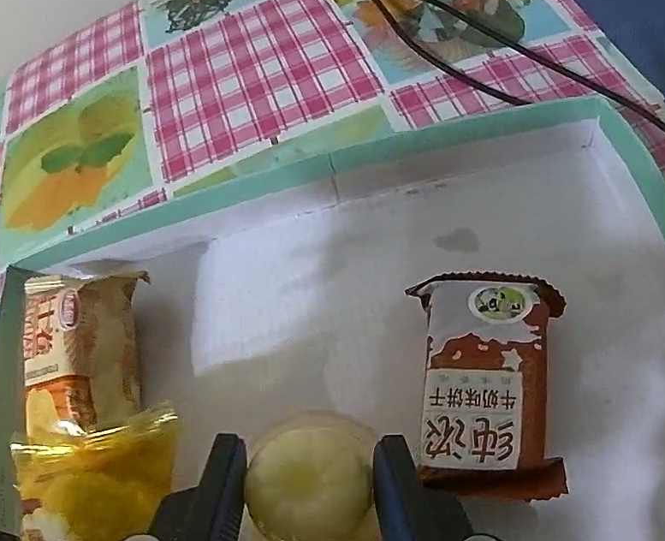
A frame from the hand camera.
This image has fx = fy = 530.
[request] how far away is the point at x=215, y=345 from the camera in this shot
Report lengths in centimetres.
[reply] 21.2 cm.
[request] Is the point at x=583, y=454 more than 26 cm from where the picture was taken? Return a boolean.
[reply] False
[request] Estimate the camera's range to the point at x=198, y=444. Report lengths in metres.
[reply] 0.194 m.
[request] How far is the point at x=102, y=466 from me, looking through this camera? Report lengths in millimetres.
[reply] 148 mm.
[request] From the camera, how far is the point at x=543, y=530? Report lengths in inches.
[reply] 6.0 in.
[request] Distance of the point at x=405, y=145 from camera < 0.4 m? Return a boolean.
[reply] True
